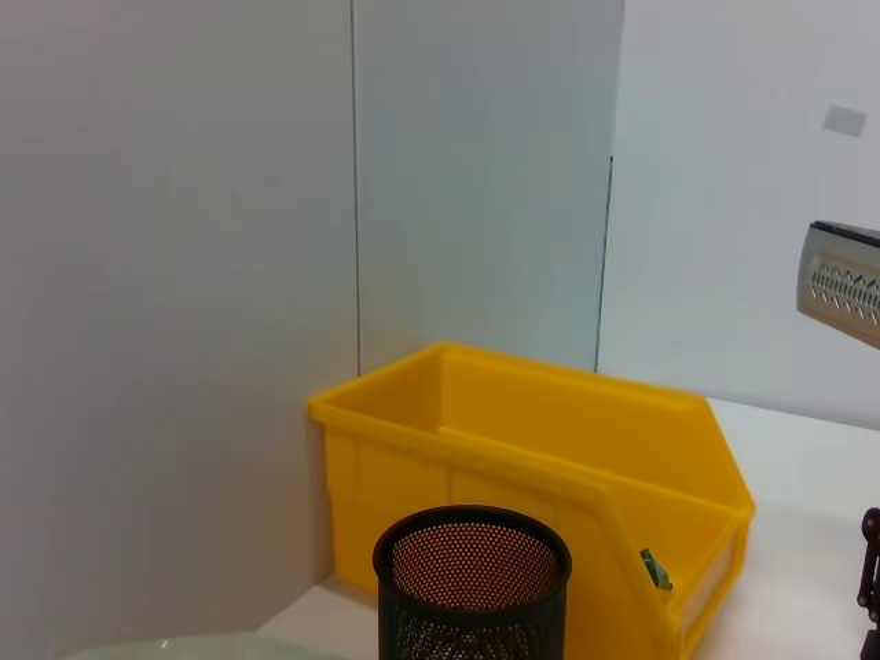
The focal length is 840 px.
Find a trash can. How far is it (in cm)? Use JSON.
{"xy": [472, 576], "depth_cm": 37.7}
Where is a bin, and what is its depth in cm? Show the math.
Pixel: (622, 464)
Edge pixels: (328, 462), (745, 551)
Size in pixels = sqrt((745 - 328)^2 + (551 - 462)^2) = 426 px
True size: about 23.7 cm
Distance from the camera = focal length * true size / size in pixels = 840 * 23.7 / 426 = 46.7 cm
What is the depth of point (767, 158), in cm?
73.3
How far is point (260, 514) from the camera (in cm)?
45.1
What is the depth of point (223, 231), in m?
0.392
